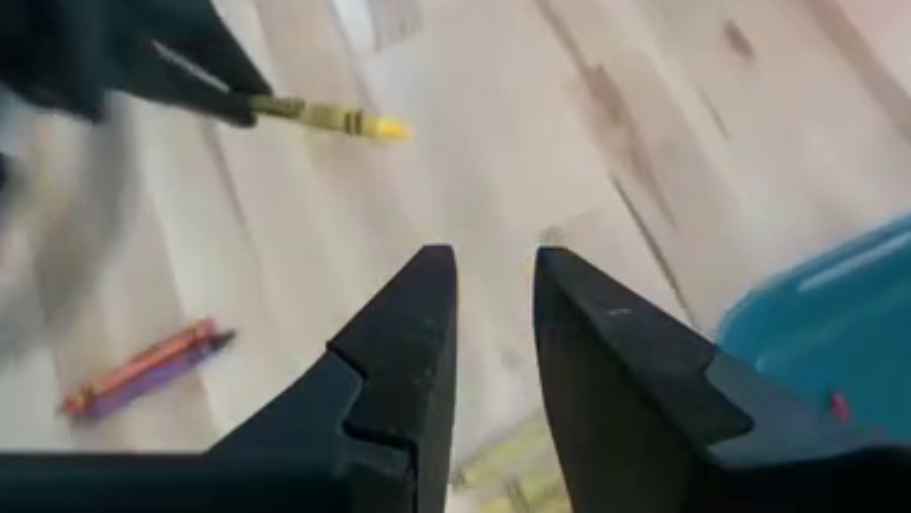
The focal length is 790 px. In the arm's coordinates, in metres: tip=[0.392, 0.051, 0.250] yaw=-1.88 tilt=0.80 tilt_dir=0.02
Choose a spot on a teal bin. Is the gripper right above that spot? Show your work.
Teal bin: at (849, 329)
Spot straight below the gripper: (649, 417)
Offset right in the image ≈ 0.082 m
Offset up in the image ≈ 0.032 m
Image right, in the arm's axes = (cos(yaw), sin(yaw)) = (cos(-1.88), sin(-1.88)) = (-0.304, -0.953)
Image up, in the arm's axes = (-sin(yaw), cos(yaw)) = (0.953, -0.304)
Move = offset right * image right + offset up * image up = 0.082 * (-0.304, -0.953) + 0.032 * (0.953, -0.304) = (0.006, -0.088) m
Goal = tip + move = (0.392, 0.051) + (0.006, -0.088) = (0.398, -0.037) m
Distance to move = sqrt(0.006^2 + (-0.088)^2) = 0.088 m
Lined up (within 0.02 m)? 0.088 >= 0.02, so no
